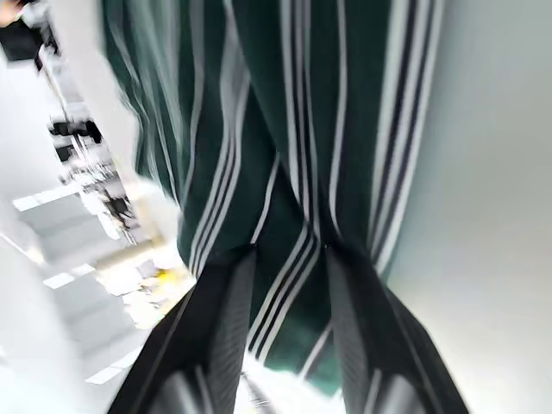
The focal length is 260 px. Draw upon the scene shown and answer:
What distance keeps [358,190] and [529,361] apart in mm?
65

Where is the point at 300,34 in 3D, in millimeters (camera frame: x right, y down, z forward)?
(5, -52, 71)

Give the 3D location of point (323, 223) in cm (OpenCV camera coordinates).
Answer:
(1.4, 0.0, 8.7)

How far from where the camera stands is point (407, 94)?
0.201ft

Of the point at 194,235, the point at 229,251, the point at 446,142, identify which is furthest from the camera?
the point at 194,235

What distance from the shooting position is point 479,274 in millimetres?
71

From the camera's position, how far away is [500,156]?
0.061 m

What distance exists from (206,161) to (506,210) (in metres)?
0.109

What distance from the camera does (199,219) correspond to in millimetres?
132

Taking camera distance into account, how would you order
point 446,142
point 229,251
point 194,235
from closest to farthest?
point 446,142, point 229,251, point 194,235

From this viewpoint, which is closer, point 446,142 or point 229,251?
point 446,142

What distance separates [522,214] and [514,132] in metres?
0.019

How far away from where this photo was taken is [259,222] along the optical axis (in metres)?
0.105

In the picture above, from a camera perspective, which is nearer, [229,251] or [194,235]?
[229,251]

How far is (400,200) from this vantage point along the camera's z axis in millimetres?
72

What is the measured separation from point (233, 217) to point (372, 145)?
0.217 feet

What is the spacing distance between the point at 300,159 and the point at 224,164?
4.1 cm

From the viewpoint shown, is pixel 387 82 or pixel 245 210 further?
pixel 245 210

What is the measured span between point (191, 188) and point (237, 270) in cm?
7.5

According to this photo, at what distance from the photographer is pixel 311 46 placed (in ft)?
0.229

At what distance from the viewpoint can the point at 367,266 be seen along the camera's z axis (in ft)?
0.245

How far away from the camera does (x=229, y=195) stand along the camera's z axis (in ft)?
0.370

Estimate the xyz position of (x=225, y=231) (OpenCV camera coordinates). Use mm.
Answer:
(-26, 3, 119)
